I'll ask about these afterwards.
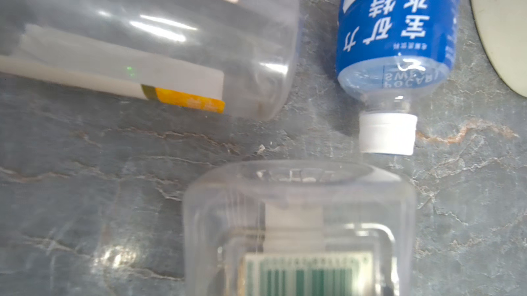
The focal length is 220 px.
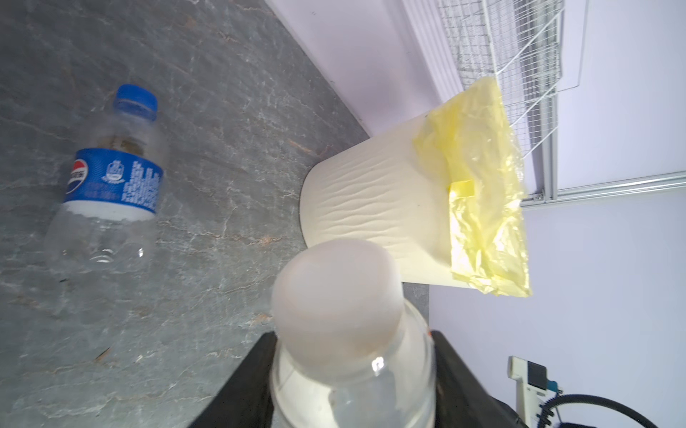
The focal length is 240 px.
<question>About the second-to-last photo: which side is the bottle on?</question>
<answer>Right</answer>
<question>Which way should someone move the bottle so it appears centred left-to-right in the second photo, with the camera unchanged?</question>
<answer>Right</answer>
